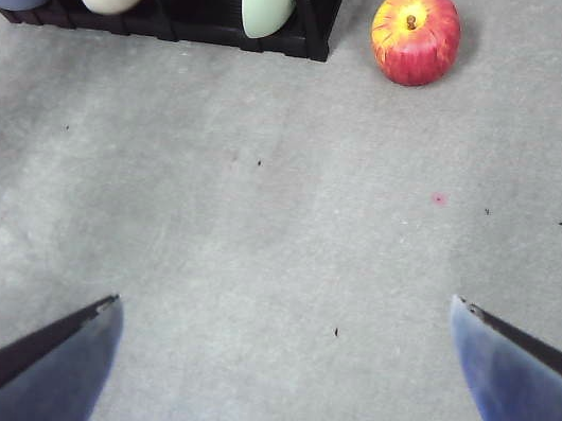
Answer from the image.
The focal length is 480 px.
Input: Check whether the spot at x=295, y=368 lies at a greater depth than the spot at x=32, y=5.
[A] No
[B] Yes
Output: [A] No
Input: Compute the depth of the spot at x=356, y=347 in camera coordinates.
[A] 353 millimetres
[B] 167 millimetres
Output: [A] 353 millimetres
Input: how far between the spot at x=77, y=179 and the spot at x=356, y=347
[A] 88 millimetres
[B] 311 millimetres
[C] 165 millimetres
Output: [B] 311 millimetres
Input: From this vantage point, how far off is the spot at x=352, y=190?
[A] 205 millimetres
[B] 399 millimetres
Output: [B] 399 millimetres
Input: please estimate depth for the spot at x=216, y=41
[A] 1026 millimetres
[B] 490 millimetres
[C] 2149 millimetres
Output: [B] 490 millimetres
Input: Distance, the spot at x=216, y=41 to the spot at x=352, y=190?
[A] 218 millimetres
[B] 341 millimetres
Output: [A] 218 millimetres
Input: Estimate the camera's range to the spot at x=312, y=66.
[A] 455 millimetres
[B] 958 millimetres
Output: [A] 455 millimetres
